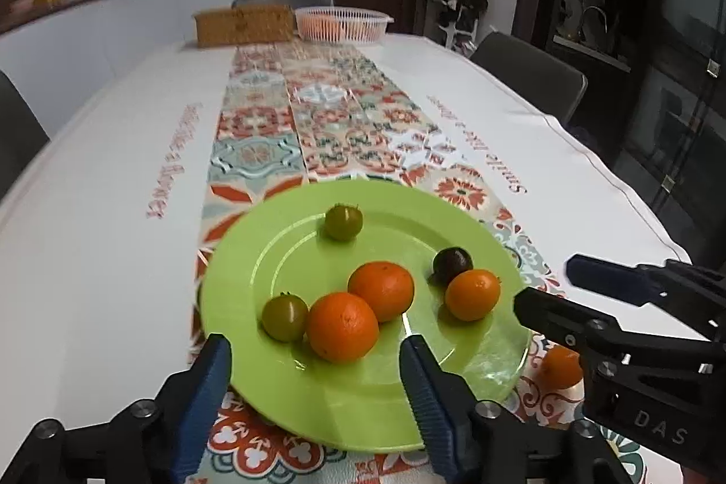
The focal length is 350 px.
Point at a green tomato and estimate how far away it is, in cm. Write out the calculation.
Location: (285, 317)
Endpoints: (279, 342), (288, 293)
Size in pixels = sqrt((288 - 279)**2 + (342 - 293)**2) = 50 px
Physical size ~ 2.8 cm
Depth = focal length * physical size / size in pixels = 350 * 2.8 / 50 = 19.6 cm
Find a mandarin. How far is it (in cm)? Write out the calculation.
Location: (344, 326)
Endpoints: (309, 344), (373, 311)
Size in pixels = sqrt((373 - 309)**2 + (344 - 311)**2) = 72 px
Physical size ~ 3.9 cm
Depth = focal length * physical size / size in pixels = 350 * 3.9 / 72 = 19.0 cm
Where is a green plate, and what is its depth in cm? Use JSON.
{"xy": [365, 411], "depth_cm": 16.8}
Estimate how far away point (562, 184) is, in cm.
36.3
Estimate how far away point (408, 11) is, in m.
1.908
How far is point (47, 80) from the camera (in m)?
0.921
